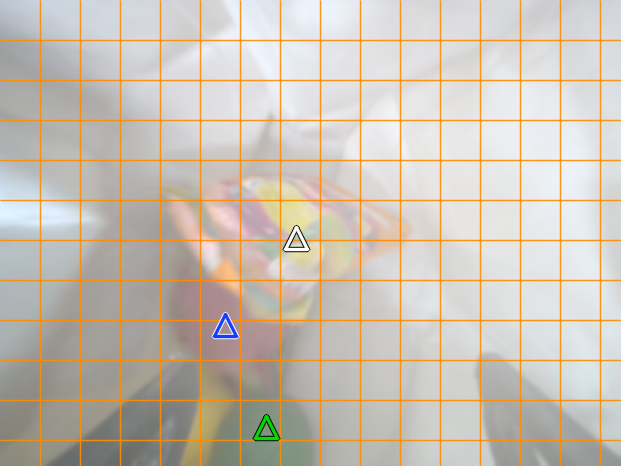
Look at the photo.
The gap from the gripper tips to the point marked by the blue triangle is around 12 centimeters.
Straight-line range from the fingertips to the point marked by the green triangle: 13 centimeters.
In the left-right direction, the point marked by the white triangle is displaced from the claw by 2 centimeters left.
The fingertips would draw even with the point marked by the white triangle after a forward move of 8 centimeters.
